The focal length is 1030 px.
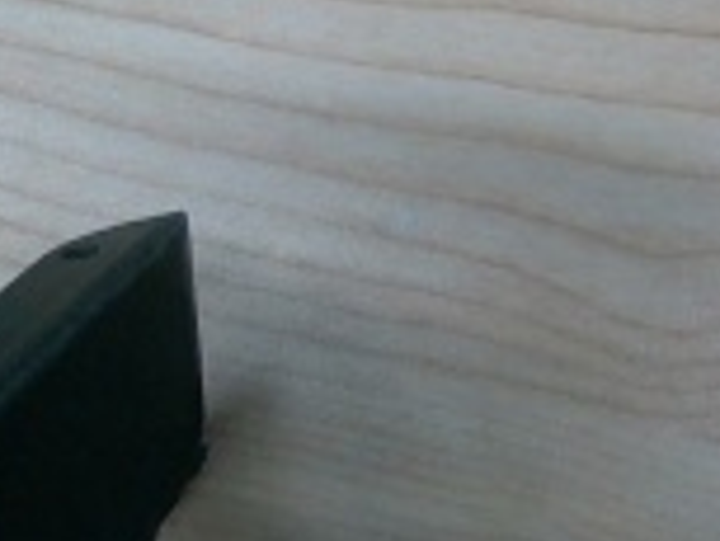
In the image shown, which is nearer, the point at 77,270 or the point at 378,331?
the point at 77,270

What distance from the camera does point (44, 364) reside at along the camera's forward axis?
0.07 m

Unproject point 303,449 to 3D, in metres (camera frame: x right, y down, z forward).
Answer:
(-0.005, 0.018, 0.105)

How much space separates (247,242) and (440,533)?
0.04m

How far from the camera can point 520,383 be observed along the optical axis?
104 millimetres

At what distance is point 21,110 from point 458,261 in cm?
5.6

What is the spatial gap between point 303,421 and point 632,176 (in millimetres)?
45

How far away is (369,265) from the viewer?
0.11m

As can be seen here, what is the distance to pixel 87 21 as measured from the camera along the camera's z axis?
0.13 m

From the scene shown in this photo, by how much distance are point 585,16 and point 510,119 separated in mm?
18

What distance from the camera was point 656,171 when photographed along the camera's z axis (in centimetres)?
11.2

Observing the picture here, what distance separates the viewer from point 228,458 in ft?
0.35

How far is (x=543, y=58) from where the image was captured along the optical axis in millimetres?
120

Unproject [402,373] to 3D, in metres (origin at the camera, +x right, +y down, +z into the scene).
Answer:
(0.005, 0.011, 0.107)

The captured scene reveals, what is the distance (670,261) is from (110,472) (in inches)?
2.40

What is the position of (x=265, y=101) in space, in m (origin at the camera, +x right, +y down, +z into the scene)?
(-0.011, -0.020, 0.123)

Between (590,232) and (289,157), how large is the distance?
3.5 cm

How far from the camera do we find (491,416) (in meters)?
0.10

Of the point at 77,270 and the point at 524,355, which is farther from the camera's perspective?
the point at 524,355

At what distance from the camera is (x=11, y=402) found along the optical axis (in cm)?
6.6
